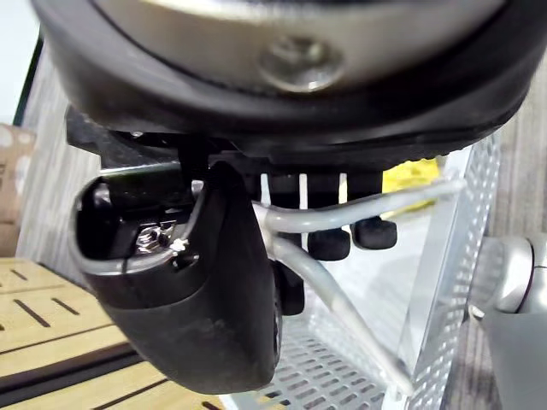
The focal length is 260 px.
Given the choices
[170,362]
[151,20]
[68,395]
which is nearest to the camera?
[151,20]

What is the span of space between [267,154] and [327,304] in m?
0.084

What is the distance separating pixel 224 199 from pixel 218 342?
0.117ft

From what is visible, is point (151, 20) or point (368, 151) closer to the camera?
point (151, 20)

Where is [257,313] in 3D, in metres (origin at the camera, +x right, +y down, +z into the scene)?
(-0.006, 0.029, 0.072)

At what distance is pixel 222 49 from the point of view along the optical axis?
42mm

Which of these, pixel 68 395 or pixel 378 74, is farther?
pixel 68 395

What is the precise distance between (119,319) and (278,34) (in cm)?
6.2

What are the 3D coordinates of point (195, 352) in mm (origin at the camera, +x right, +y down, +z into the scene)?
(-20, 35, 63)

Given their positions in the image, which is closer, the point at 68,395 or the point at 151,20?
the point at 151,20

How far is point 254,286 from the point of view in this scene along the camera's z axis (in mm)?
69

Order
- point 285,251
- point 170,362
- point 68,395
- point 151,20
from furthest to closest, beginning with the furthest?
point 68,395 → point 285,251 → point 170,362 → point 151,20

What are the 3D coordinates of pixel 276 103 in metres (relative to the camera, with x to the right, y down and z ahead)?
(0.000, -0.020, 0.050)

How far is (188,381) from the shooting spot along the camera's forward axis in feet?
0.245

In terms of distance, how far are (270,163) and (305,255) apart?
4.4 centimetres

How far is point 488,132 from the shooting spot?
0.230 feet

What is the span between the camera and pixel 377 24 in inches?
1.61

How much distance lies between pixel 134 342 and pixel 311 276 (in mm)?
69

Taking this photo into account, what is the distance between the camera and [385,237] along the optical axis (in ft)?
0.399

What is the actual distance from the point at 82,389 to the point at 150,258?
1.567 feet

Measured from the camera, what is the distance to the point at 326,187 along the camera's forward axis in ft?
0.344

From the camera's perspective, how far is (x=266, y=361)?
3.29 inches

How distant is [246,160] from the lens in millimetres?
81
